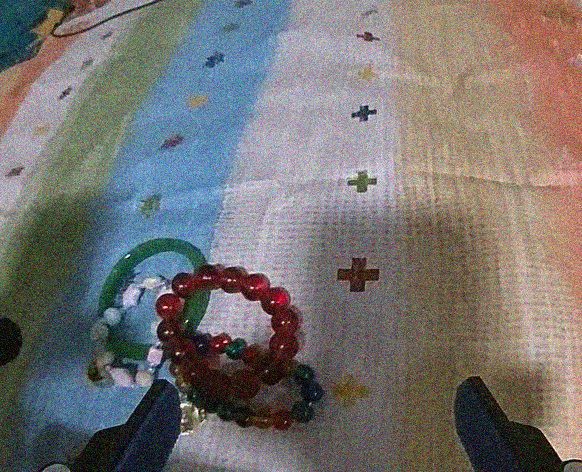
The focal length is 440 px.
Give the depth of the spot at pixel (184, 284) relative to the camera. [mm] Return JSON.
{"answer_mm": 215}
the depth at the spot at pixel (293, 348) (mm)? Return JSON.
{"answer_mm": 189}
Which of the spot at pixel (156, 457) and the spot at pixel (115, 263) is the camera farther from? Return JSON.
{"answer": "spot at pixel (115, 263)"}
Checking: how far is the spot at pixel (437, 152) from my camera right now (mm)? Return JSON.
{"answer_mm": 242}
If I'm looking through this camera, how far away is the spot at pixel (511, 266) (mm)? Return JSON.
{"answer_mm": 190}
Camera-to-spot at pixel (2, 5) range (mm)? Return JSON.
{"answer_mm": 600}
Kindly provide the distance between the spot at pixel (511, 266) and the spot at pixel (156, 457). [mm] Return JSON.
{"answer_mm": 175}
